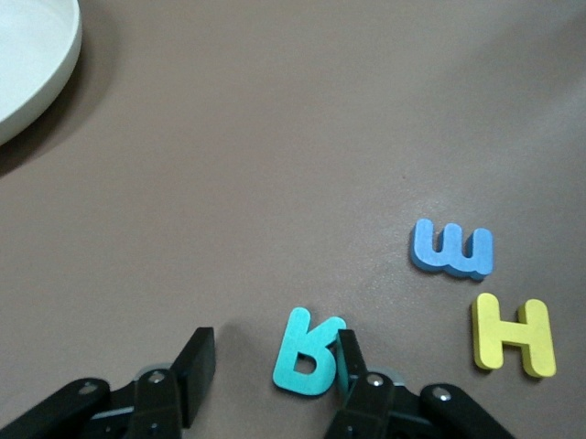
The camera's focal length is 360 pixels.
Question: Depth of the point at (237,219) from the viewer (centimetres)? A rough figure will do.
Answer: 19 cm from the camera.

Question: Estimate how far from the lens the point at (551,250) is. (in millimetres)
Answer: Somewhere near 172 mm.

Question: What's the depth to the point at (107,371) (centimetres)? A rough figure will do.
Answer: 16 cm, roughly.

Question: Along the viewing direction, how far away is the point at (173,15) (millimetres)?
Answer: 264 mm or so.

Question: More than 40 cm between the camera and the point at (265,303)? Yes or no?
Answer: No

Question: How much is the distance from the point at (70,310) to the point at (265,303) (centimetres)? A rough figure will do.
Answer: About 10 cm apart.

